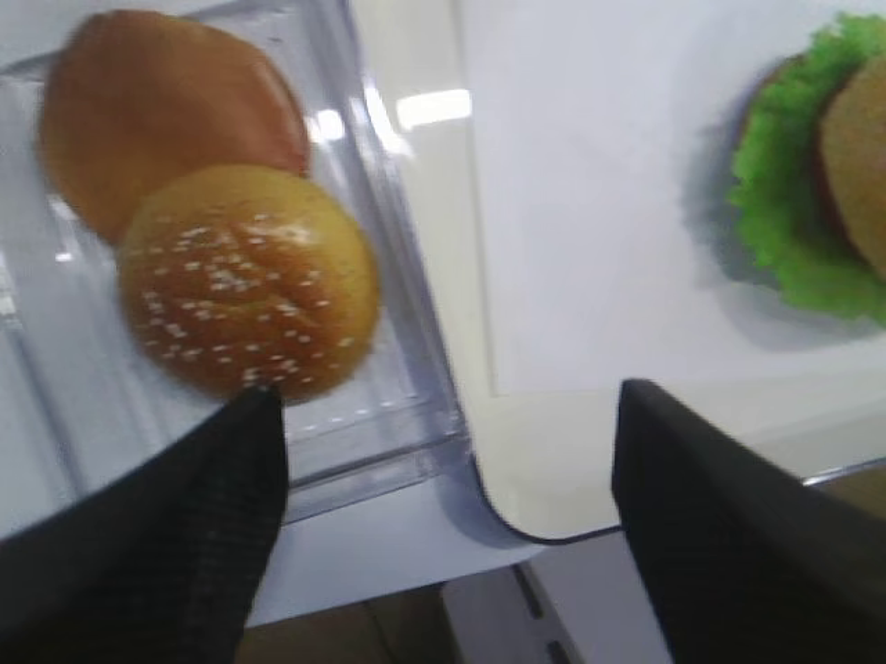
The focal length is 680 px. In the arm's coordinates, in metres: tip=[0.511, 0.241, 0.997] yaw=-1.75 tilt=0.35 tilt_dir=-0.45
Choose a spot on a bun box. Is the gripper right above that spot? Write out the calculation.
Bun box: at (396, 401)
Spot straight below the gripper: (406, 352)
Gap right in the picture: about -0.004 m
Gap up in the picture: about -0.021 m
Picture right, in the arm's axes = (cos(yaw), sin(yaw)) = (cos(-1.75), sin(-1.75)) = (-0.178, -0.984)
Picture up, in the arm's axes = (-sin(yaw), cos(yaw)) = (0.984, -0.178)
Move = gap right * picture right + gap up * picture up = -0.004 * (-0.178, -0.984) + (-0.021) * (0.984, -0.178) = (-0.020, 0.008) m
New position = tip + move = (0.511, 0.241) + (-0.020, 0.008) = (0.491, 0.249) m
Distance to move = sqrt((-0.020)^2 + 0.008^2) = 0.022 m
Lined up (within 0.02 m)? 0.022 >= 0.02, so no
